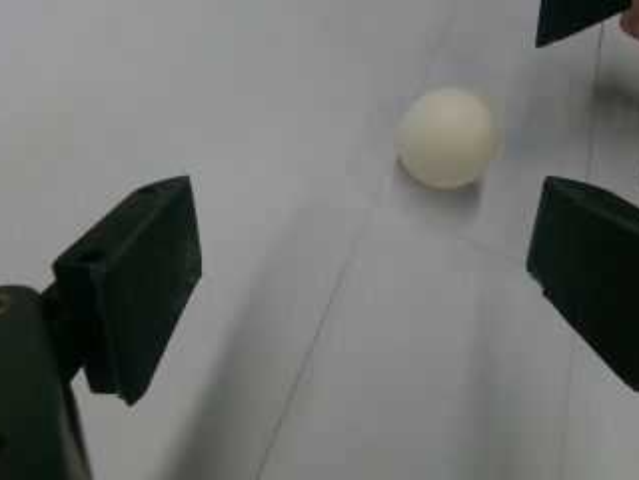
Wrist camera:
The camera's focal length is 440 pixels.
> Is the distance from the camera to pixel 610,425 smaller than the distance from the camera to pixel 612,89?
yes
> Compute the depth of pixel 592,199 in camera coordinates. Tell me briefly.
Somewhere near 72 millimeters.
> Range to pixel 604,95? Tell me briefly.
Roughly 245 millimeters from the viewpoint.
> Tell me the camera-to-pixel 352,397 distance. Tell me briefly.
About 140 millimeters.
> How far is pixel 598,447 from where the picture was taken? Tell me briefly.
146 millimeters, roughly.
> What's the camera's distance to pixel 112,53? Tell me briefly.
194 millimeters, roughly.
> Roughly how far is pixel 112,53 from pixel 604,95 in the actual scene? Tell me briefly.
approx 262 millimeters
